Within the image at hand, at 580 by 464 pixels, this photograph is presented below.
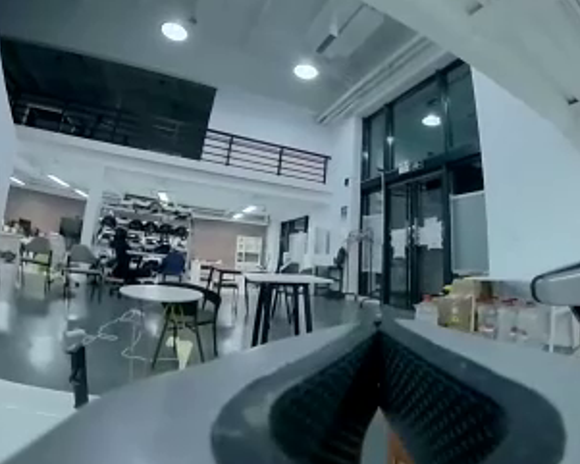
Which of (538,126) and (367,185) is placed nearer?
(538,126)

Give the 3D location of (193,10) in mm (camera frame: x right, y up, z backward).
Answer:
(-2543, 4947, -5688)

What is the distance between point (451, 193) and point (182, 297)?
167.06 inches

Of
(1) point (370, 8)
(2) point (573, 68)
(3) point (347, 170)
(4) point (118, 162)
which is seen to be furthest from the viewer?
(3) point (347, 170)

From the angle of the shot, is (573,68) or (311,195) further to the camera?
(311,195)

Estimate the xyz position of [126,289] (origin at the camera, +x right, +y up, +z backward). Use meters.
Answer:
(-0.999, -0.366, -1.775)

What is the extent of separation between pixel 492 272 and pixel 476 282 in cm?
43.2

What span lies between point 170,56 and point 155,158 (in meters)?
2.573

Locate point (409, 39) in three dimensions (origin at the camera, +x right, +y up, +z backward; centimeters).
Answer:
(207.5, 358.1, -430.8)

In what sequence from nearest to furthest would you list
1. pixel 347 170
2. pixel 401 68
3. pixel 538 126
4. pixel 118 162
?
pixel 538 126 < pixel 401 68 < pixel 118 162 < pixel 347 170

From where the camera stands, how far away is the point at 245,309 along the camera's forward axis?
5.023 m

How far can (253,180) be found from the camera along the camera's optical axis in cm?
698.8

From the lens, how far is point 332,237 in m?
7.422

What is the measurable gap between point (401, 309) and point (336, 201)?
3259 mm

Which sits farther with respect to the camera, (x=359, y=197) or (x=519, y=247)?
(x=359, y=197)

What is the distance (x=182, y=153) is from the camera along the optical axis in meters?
7.051

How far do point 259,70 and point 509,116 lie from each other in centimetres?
622.4

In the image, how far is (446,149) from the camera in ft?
14.436

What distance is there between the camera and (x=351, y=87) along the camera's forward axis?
605.3cm

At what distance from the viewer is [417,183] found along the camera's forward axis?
5.110 metres

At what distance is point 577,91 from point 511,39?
132.9 cm

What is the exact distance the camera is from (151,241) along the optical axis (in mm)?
6415

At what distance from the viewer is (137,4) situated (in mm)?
5556
